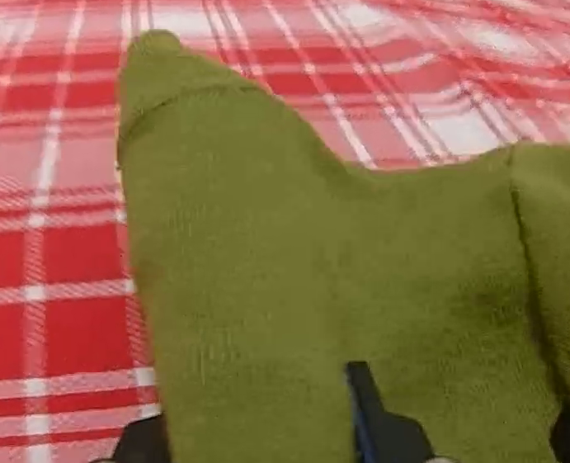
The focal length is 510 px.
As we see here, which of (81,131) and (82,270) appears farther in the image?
(81,131)

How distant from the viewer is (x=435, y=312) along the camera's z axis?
0.143 m

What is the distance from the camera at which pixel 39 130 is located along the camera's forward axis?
0.758 ft

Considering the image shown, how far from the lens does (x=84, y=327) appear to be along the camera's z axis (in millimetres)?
156

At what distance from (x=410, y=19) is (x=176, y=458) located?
45.2 cm

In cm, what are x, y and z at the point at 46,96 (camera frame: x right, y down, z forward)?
(-13.3, -7.6, 25.5)

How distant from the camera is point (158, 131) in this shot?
14.9 centimetres

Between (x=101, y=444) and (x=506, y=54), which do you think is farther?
(x=506, y=54)

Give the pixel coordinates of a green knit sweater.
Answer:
(327, 223)

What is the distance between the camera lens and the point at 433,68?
1.175 feet

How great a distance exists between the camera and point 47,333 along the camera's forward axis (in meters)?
0.151

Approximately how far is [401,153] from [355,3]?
9.65 inches

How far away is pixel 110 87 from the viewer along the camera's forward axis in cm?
27.2

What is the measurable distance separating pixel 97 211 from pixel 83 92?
0.106m

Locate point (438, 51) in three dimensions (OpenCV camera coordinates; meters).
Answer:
(0.127, -0.149, 0.388)

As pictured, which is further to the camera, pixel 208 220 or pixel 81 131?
pixel 81 131

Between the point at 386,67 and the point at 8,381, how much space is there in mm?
313

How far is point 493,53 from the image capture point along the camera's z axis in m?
0.426
